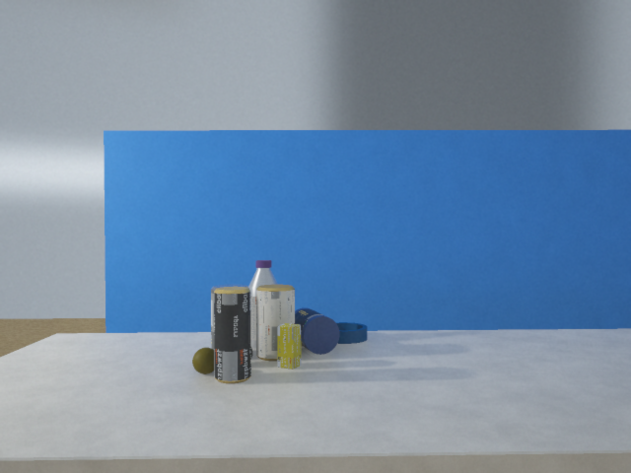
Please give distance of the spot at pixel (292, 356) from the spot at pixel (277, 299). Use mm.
100 mm
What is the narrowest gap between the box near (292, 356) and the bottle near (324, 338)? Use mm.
57 mm
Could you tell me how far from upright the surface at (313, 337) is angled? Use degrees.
0°
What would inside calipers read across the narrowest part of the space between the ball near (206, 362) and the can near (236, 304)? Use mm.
8 mm
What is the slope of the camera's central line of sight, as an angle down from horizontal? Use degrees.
1°
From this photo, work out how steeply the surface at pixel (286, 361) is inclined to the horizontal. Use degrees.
90°
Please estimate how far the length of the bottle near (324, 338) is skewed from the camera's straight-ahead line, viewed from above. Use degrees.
19°
